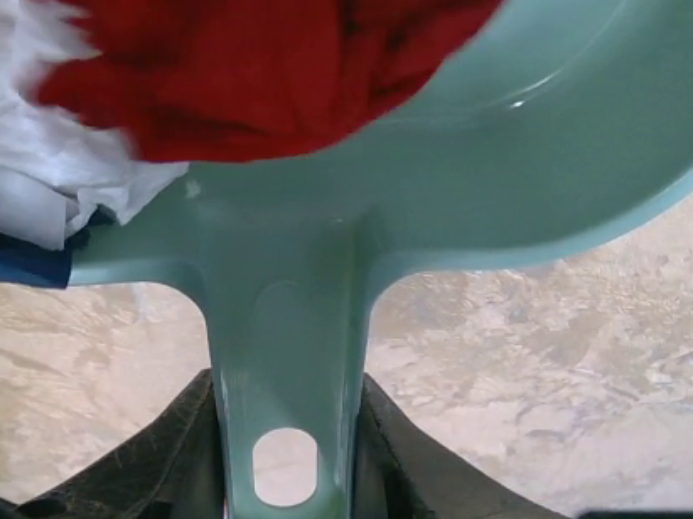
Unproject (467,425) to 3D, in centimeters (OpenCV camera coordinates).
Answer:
(5.3, 7.4, 29.5)

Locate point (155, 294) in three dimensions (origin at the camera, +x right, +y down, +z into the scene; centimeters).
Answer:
(-5.6, 1.0, 19.2)

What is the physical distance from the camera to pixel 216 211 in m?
0.106

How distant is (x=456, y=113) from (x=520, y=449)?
0.244 meters

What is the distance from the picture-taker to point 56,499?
0.244 feet

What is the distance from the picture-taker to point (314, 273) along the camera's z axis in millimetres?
108

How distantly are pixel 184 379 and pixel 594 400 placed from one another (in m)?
0.170

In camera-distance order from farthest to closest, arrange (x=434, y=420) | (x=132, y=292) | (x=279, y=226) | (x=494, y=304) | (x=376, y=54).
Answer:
(x=434, y=420)
(x=494, y=304)
(x=132, y=292)
(x=279, y=226)
(x=376, y=54)

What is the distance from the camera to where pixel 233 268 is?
0.105 metres

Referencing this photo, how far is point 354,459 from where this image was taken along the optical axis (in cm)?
12.3

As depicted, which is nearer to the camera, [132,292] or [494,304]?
[132,292]

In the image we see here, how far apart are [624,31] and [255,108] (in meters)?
0.067

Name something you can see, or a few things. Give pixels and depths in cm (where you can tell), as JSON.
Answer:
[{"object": "red scrap", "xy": [248, 9], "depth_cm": 7.7}, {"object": "pan", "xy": [552, 110], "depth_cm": 11.8}, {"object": "dustpan handle", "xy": [285, 465]}]

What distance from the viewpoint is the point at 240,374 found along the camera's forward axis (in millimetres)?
113

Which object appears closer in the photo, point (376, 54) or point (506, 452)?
point (376, 54)

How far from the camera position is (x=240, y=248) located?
10.5cm

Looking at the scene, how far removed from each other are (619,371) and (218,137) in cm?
22.5

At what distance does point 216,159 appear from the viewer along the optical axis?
0.088 m
